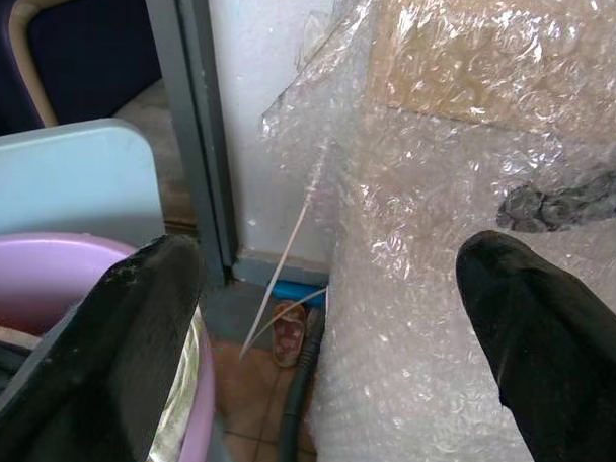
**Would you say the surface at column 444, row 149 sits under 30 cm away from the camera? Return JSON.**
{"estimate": true}

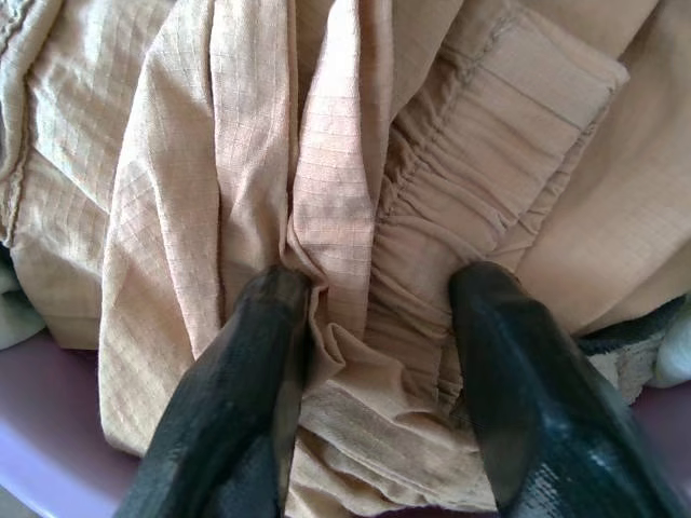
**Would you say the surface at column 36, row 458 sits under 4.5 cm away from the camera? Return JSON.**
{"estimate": false}

